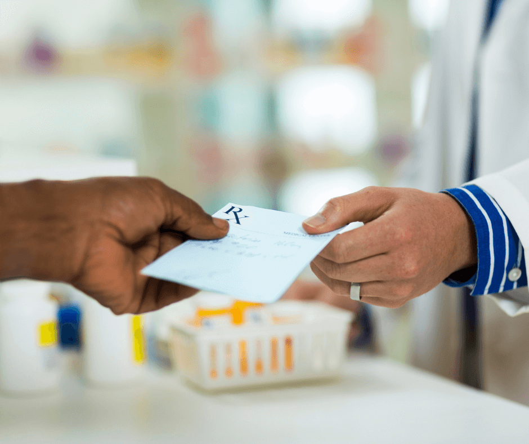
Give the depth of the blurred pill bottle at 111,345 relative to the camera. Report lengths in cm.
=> 84.6 cm
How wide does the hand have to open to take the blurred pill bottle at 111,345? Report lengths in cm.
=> 6.5 cm
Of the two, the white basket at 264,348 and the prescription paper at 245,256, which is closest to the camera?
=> The prescription paper
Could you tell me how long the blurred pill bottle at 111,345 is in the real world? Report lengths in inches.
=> 4.2 in
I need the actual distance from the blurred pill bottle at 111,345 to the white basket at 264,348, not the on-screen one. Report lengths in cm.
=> 15.6 cm
